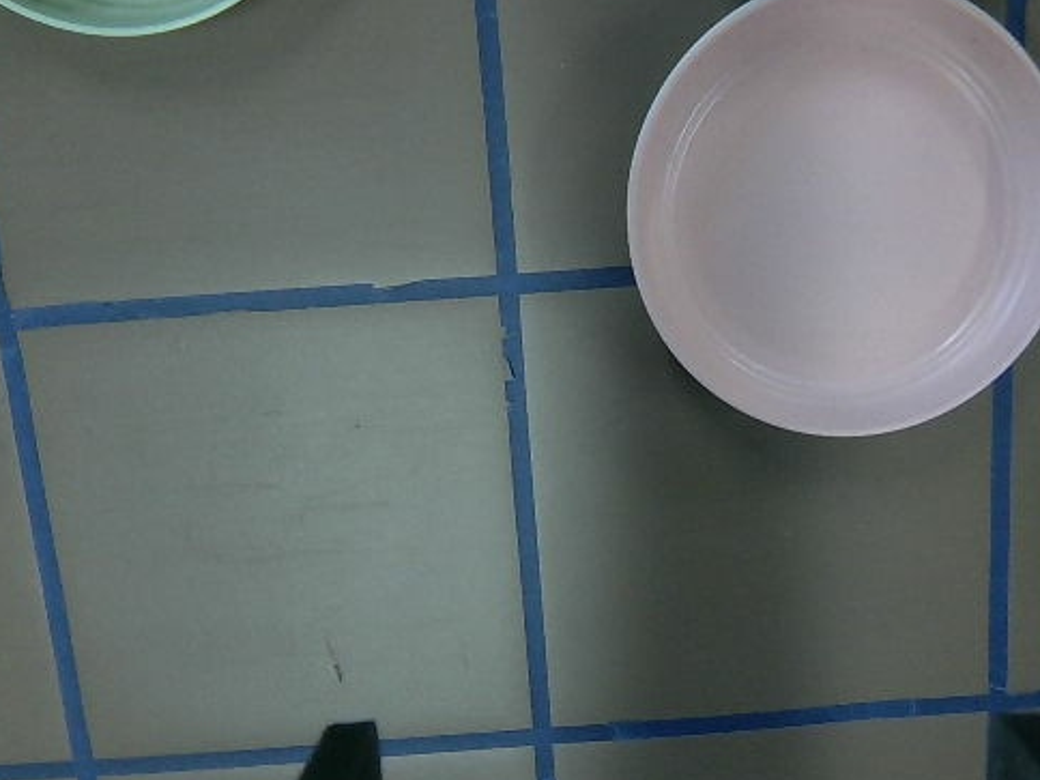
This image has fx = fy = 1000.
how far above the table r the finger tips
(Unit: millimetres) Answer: 333 mm.
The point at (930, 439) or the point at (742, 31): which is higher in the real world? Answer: The point at (742, 31).
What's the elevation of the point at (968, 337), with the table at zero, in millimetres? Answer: 18 mm.
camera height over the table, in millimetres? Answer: 478 mm.
